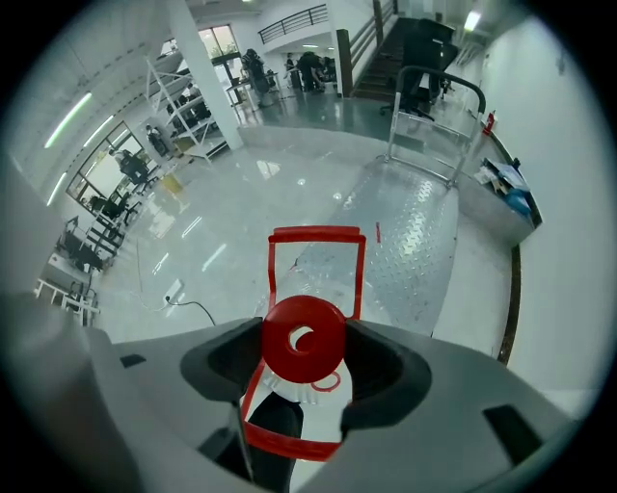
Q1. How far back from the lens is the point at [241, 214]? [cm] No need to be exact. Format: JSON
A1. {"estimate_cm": 113}

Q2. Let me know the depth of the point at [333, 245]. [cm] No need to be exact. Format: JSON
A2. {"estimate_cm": 67}

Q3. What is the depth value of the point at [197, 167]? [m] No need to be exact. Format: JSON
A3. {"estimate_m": 2.01}

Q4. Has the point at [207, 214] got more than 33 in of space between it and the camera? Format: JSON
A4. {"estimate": true}

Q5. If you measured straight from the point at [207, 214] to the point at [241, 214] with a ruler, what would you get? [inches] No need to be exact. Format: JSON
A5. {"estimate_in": 17}

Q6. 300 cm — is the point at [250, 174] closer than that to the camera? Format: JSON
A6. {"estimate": true}

